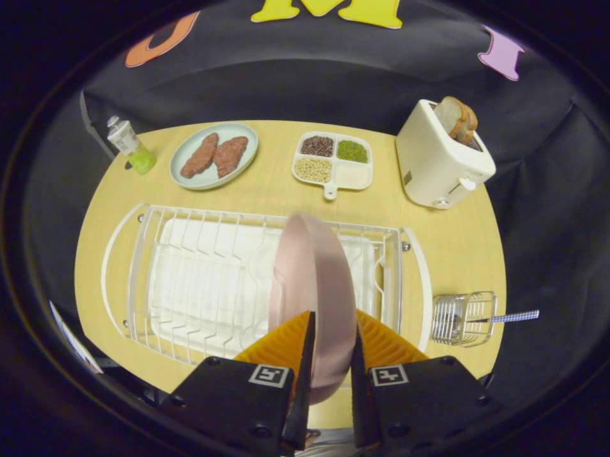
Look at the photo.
- How far does the dish rack at <199, 279> lie from the point of view of this shot? Give it in millimetres.
- 302 millimeters
- From the camera, how far is the point at <433, 276>? Give it in millimetres.
- 331 millimeters
- What is the depth separation between the point at <411, 268> and the point at <378, 145>, the farther of the two? Give it in millimetres.
- 139 millimeters
